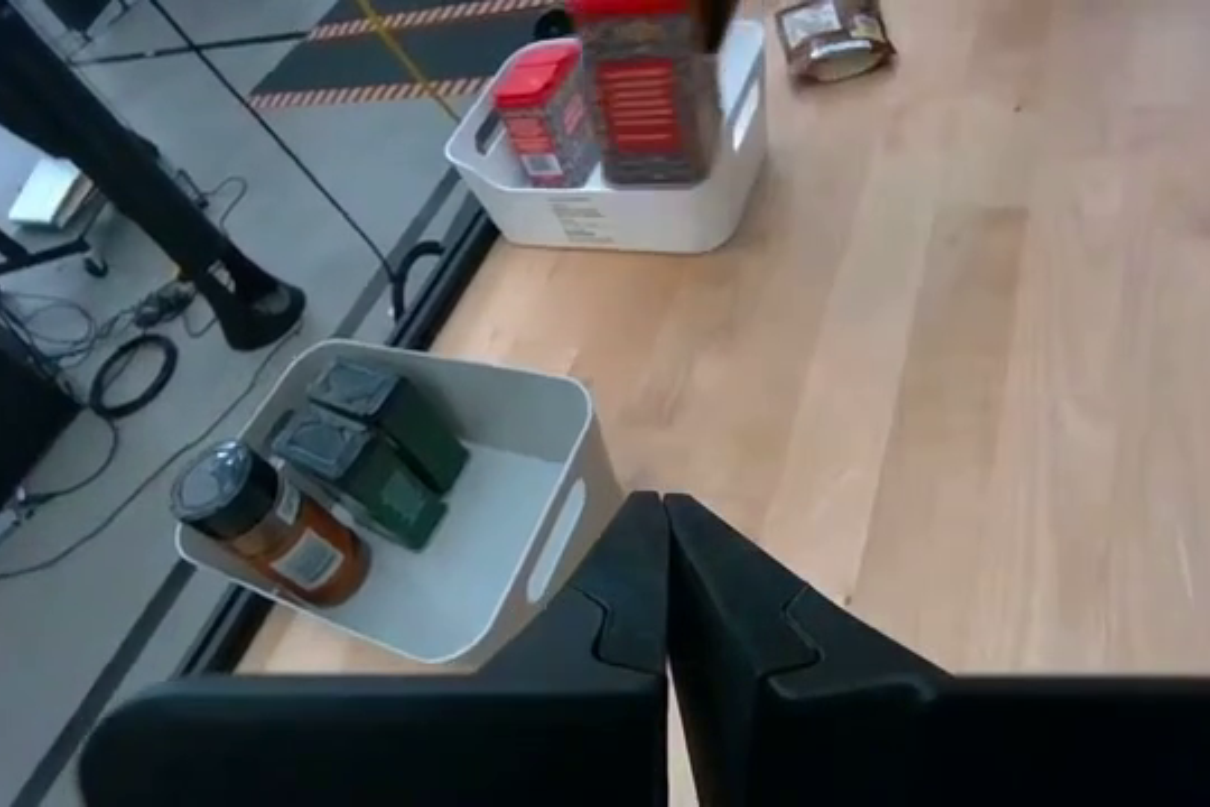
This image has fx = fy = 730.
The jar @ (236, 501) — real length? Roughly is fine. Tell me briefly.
Estimated 4 inches.
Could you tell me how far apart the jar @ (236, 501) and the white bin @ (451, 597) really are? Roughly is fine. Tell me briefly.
Around 5 inches, point to point.
